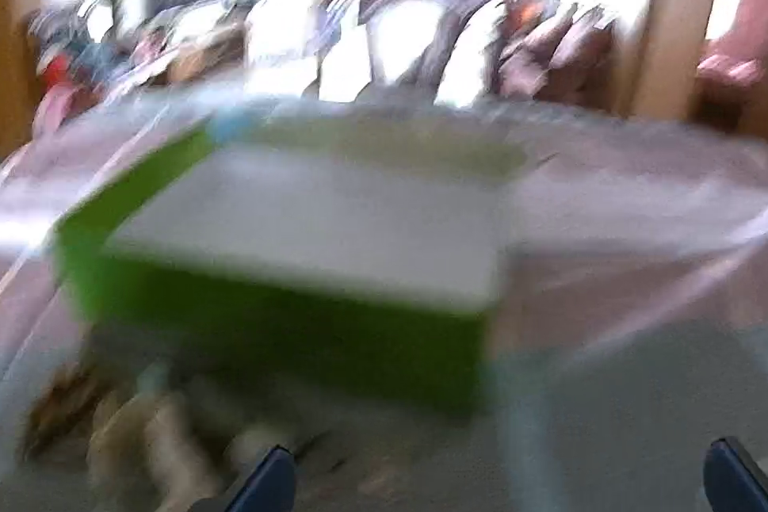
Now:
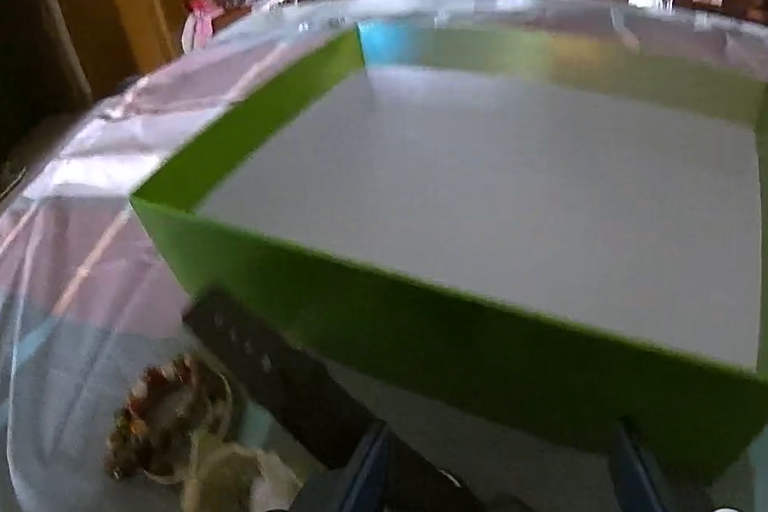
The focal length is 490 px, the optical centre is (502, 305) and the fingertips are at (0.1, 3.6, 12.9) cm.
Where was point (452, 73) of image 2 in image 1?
[282, 161]
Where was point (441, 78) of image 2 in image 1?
[273, 165]
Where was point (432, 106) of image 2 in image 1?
[264, 187]
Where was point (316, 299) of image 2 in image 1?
[190, 300]
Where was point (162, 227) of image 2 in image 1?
[65, 262]
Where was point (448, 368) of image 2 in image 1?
[283, 341]
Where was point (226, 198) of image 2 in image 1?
[118, 242]
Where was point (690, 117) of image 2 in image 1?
[457, 184]
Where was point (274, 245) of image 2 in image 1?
[163, 268]
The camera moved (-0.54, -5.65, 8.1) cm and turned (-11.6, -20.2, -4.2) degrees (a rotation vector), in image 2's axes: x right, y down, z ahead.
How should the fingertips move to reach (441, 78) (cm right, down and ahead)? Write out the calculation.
Same point in image 1: (273, 165)
Lens distortion: too large to triangulate
Depth by eye ≈ 30.2 cm
Right of the camera ≈ -4.1 cm
Down from the camera ≈ -15.3 cm
Offset = (right, down, depth) - fingertips = (-4.1, -15.3, 30.2) - (0.1, 3.6, 12.9) = (-4.2, -18.9, 17.3) cm
Between the fingers? no
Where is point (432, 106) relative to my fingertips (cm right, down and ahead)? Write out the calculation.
Same point in image 1: (264, 187)
Lens distortion: too large to triangulate
Depth by eye ≈ 30.0 cm
Right of the camera ≈ -4.6 cm
Down from the camera ≈ -13.0 cm
Offset = (right, down, depth) - fingertips = (-4.6, -13.0, 30.0) - (0.1, 3.6, 12.9) = (-4.7, -16.6, 17.1) cm
Between the fingers? no
